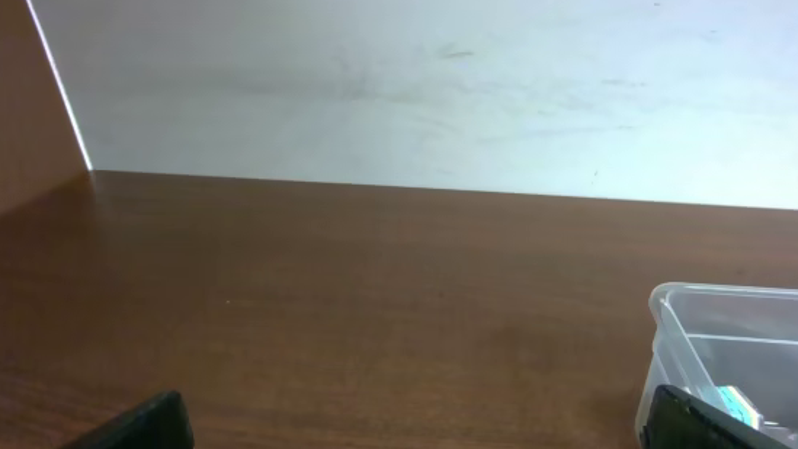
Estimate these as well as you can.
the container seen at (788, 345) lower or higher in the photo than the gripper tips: higher
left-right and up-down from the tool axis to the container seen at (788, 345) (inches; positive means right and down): (8.3, 3.9)
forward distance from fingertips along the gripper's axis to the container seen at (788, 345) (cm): 14.7
